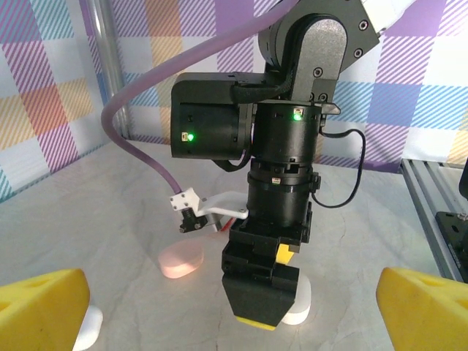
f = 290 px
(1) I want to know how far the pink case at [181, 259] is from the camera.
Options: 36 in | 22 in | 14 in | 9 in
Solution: 14 in
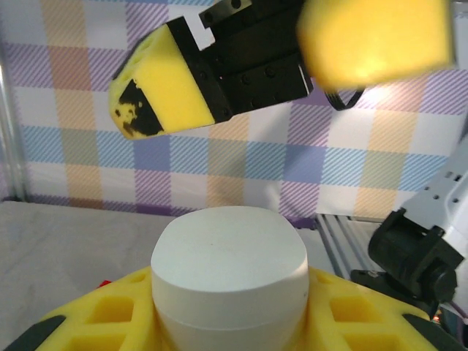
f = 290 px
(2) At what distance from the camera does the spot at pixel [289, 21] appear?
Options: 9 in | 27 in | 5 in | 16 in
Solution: 5 in
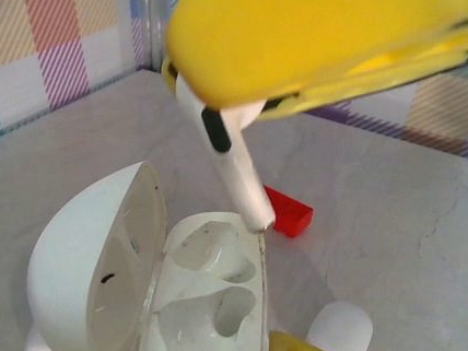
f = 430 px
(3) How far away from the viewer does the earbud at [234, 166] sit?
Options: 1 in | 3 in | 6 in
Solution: 3 in
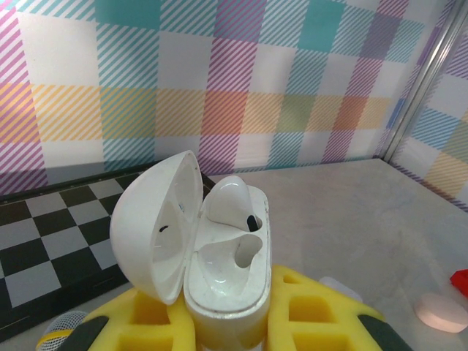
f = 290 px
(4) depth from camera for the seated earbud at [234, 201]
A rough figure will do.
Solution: 3 in.
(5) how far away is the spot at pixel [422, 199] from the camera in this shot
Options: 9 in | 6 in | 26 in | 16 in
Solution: 26 in
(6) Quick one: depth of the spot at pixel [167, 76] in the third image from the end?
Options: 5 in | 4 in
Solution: 5 in
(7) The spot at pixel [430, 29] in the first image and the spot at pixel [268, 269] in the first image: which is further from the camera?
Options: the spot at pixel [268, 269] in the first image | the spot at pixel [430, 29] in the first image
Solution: the spot at pixel [430, 29] in the first image
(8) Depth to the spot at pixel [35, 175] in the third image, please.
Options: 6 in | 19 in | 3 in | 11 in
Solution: 19 in
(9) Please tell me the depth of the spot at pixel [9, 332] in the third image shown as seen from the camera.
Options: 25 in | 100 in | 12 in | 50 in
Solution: 12 in
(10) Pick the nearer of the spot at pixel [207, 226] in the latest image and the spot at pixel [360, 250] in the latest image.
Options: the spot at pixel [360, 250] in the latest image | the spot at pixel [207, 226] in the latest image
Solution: the spot at pixel [207, 226] in the latest image
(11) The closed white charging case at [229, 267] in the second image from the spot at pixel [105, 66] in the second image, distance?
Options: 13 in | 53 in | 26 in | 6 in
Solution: 26 in
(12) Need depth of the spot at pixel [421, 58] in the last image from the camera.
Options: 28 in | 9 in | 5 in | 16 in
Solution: 28 in
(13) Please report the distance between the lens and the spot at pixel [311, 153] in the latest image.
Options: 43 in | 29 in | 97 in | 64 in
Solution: 29 in
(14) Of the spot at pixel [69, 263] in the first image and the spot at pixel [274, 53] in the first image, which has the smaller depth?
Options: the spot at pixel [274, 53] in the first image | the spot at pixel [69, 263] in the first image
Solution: the spot at pixel [274, 53] in the first image
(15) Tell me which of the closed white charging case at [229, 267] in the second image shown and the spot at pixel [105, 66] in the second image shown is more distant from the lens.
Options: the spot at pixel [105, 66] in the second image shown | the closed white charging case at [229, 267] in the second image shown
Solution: the spot at pixel [105, 66] in the second image shown
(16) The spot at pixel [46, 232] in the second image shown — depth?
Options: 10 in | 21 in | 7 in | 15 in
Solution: 21 in
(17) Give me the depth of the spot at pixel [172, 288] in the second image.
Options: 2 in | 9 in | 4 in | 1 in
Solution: 2 in
